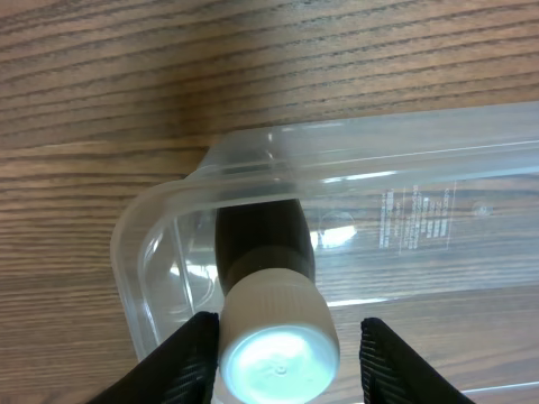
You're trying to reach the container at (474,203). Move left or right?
right

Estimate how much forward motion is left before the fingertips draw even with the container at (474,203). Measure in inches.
approximately 4.5 in

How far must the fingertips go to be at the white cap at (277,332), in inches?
approximately 0.6 in

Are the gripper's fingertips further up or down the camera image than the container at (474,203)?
down

